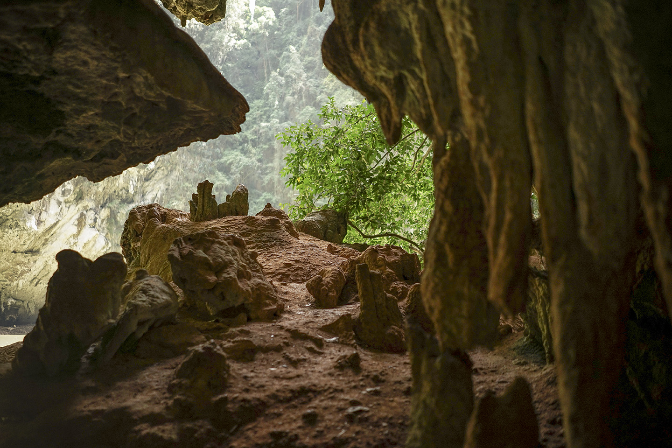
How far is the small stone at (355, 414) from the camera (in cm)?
244.3
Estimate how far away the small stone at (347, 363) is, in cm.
299.4
